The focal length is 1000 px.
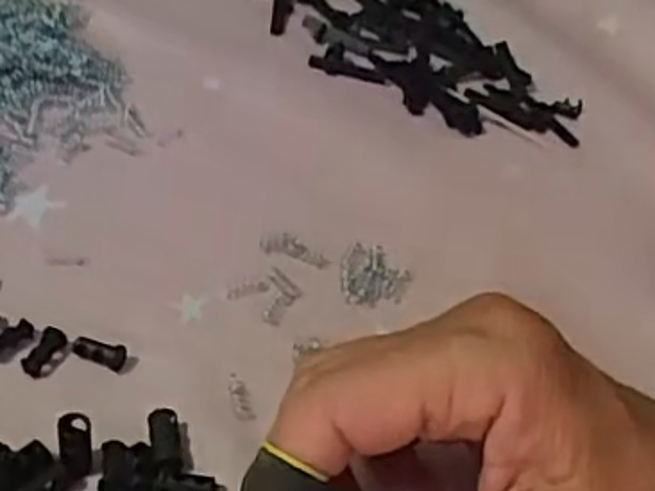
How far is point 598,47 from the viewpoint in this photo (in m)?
0.49

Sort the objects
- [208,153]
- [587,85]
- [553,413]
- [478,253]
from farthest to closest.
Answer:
[587,85], [208,153], [478,253], [553,413]

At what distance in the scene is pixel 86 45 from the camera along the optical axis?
44.3 centimetres

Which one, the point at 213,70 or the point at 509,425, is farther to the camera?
the point at 213,70

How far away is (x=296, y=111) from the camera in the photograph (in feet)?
1.39

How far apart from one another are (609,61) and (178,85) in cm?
20.4

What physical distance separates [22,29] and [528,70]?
224mm

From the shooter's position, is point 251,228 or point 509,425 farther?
point 251,228

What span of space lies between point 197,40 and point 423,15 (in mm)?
110

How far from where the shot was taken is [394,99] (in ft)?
1.45

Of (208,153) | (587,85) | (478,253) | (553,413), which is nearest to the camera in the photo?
(553,413)

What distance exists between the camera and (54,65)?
42.1 cm

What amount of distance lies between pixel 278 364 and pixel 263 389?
0.01 metres

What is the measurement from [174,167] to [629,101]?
206mm

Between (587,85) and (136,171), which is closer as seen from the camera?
(136,171)

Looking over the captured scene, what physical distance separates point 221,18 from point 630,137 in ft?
0.64

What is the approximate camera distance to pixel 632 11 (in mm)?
508

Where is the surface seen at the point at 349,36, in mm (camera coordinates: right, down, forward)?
(10, -97, 470)

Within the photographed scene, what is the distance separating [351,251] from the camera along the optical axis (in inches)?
14.31

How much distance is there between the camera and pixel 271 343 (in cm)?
33.3

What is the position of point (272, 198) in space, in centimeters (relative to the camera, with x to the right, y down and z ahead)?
(-2.1, -1.8, 38.0)

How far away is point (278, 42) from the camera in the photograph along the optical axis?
0.46 metres

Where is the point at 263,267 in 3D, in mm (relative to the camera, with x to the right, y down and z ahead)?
(-23, 8, 357)
